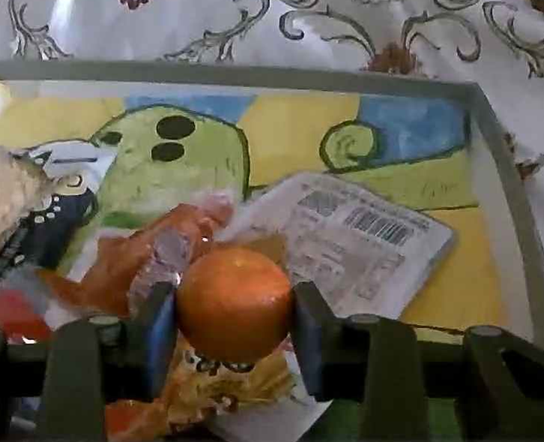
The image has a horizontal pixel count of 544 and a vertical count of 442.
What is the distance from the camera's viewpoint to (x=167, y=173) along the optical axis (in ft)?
1.013

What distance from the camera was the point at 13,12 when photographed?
38.0 centimetres

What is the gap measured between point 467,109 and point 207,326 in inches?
10.15

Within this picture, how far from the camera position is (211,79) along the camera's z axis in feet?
1.152

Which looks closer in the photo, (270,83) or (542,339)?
(542,339)

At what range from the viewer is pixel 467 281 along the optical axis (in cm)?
23.8

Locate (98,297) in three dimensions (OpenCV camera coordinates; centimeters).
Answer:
(-5.9, 2.7, 18.4)

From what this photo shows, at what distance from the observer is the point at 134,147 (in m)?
0.327

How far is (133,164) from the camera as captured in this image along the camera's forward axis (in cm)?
31.5

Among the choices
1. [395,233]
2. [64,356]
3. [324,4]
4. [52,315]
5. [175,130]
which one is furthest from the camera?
[324,4]

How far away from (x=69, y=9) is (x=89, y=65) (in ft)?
0.229

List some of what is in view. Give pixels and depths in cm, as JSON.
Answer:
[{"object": "barcode", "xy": [377, 227], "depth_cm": 25.7}, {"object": "orange packet", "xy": [114, 272], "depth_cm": 19.6}, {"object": "tray", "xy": [507, 167], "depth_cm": 25.6}]

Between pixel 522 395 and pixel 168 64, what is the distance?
32.2 cm

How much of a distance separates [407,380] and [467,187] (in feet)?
0.770

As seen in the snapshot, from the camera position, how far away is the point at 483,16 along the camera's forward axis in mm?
373

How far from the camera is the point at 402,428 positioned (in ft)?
0.214

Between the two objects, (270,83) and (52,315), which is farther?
(270,83)

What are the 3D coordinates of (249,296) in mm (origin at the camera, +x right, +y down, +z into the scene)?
(-5, 17, 125)
